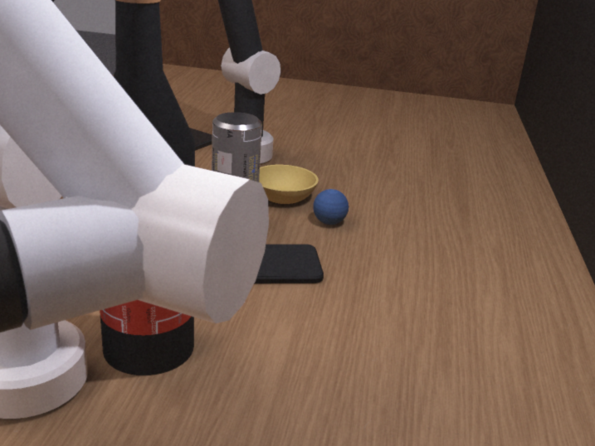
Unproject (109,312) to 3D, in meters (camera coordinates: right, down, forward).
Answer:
(-0.146, 0.070, 0.512)

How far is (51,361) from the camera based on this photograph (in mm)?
484

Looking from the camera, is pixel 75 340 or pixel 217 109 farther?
pixel 217 109

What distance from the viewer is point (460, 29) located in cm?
130.5

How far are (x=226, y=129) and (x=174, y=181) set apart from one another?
0.407m

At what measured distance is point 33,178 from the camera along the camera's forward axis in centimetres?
41.4

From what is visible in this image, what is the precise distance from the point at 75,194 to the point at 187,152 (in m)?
0.186

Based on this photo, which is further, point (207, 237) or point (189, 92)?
point (189, 92)

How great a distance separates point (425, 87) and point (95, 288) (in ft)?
3.893

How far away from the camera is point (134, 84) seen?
1.454ft

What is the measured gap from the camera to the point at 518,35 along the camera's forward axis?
1.291m

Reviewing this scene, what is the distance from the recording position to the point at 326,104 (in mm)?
1256

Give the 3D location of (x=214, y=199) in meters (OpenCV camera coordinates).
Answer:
(-0.035, -0.010, 0.280)

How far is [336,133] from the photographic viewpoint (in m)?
1.103

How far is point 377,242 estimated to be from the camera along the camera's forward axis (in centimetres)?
76.5

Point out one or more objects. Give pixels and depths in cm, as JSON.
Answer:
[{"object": "ball", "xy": [330, 206], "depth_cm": 77.0}, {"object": "bowl", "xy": [287, 181], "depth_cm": 87.9}]

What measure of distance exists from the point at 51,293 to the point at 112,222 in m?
0.037
